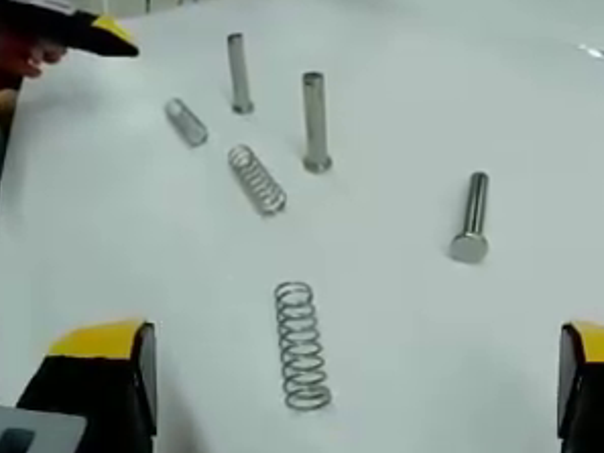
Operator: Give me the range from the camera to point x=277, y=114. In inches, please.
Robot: Its depth is about 12.2 in.
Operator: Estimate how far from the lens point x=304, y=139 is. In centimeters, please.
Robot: The depth is 28.0 cm.
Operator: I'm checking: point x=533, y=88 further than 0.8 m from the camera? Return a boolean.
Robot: false
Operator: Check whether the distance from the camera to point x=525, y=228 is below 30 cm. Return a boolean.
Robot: true
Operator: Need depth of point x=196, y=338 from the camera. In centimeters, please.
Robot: Maybe 17.2 cm.
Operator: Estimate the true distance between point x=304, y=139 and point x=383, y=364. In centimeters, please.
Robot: That's roughly 16.8 cm.
